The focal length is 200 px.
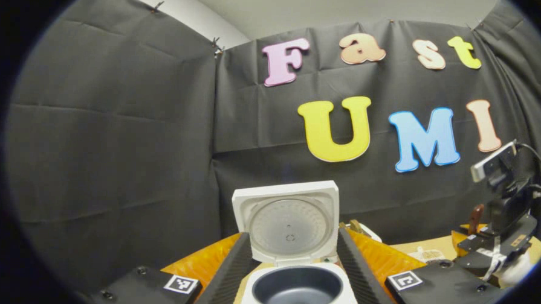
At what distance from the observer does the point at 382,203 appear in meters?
0.789

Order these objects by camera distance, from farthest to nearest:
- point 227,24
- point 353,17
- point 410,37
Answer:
point 227,24 → point 353,17 → point 410,37

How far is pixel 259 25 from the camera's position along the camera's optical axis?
2434mm

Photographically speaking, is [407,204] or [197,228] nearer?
[407,204]

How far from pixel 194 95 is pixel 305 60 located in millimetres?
705

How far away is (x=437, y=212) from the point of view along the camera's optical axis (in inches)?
26.03

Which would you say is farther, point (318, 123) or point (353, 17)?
point (353, 17)

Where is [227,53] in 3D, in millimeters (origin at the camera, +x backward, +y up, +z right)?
(-1261, 834, -344)

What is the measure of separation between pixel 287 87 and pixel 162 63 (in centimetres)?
73.5

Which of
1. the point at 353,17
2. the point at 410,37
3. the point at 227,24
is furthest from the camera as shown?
the point at 227,24

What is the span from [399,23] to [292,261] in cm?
152.8

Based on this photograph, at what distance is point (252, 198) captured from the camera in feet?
1.496

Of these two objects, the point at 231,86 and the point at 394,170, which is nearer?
the point at 394,170

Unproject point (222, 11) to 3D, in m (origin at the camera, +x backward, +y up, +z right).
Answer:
(-2.066, 2.352, -0.802)

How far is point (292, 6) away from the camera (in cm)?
194.1

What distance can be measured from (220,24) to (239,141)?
2.385 metres

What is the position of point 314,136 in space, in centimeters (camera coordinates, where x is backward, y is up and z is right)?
(-94.0, 8.7, 21.6)

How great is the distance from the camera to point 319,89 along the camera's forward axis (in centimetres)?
95.9

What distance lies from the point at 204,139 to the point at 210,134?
0.067 metres

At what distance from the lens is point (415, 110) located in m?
0.742

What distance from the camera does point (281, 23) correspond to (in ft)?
7.753

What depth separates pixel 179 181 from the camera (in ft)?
2.932

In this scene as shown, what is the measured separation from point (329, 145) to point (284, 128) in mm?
256
